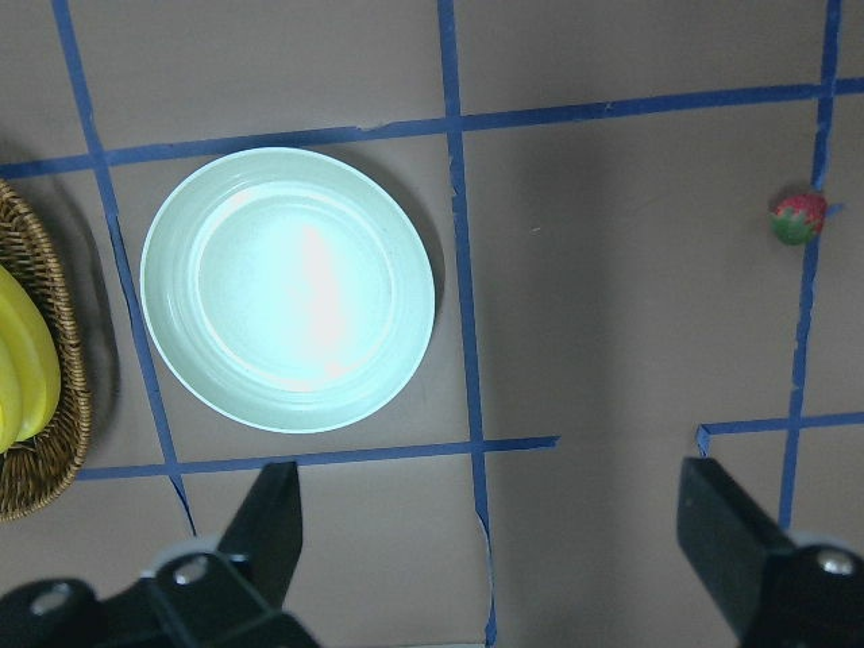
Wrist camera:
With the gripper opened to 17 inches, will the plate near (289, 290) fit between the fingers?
Yes

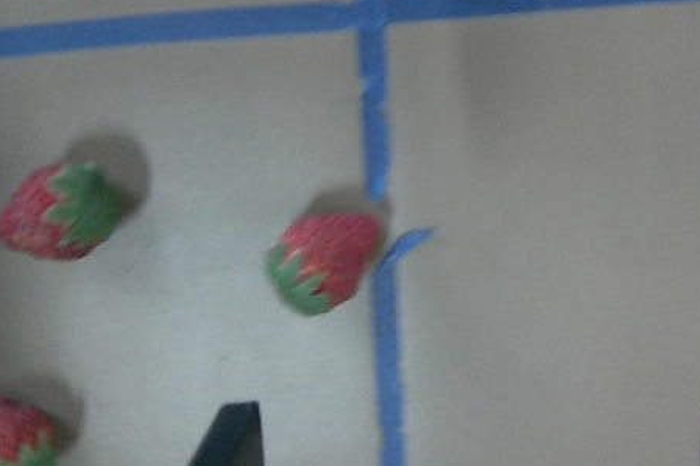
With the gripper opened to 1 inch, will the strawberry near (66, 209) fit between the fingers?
No

